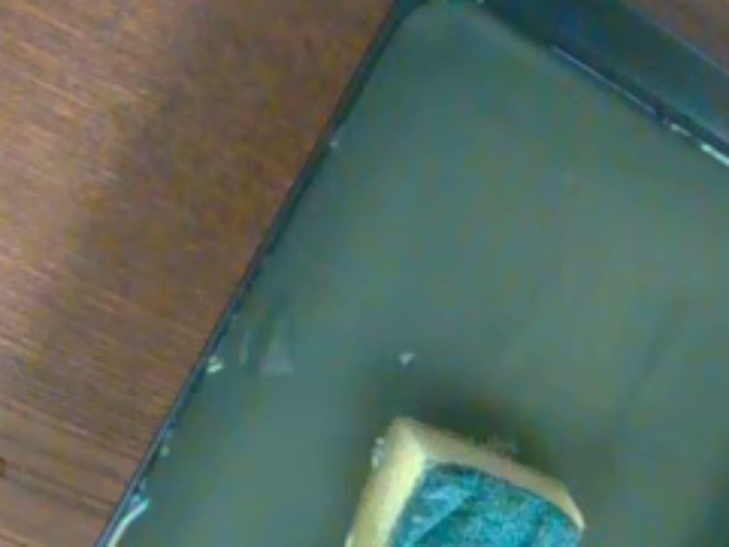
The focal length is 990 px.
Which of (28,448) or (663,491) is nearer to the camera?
(28,448)

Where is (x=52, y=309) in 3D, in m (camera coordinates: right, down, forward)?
(-0.084, 0.010, 0.258)

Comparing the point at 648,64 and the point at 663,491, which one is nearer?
the point at 648,64

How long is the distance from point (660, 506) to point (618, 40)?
135 millimetres

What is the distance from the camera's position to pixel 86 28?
0.833ft

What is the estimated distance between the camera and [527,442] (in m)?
0.287

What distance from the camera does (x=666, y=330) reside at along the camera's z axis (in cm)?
29.2

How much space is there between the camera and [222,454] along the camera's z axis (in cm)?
26.9

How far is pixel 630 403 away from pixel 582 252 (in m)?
0.047

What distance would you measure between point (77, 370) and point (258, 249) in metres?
0.062

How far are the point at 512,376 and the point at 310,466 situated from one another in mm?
63

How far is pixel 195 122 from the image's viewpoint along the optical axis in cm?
26.2

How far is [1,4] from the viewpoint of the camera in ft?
0.817

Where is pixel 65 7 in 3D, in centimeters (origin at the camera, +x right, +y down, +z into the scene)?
(-7.7, -6.8, 25.2)

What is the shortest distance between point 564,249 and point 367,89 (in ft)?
0.233

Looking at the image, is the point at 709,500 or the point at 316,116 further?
the point at 709,500

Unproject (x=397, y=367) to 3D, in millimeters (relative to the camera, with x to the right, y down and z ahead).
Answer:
(9, 27, 277)

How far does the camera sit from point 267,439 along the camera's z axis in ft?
0.889

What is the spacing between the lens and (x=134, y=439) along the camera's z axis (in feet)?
0.872

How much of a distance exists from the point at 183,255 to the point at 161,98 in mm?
41

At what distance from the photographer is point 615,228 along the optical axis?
28.6 centimetres
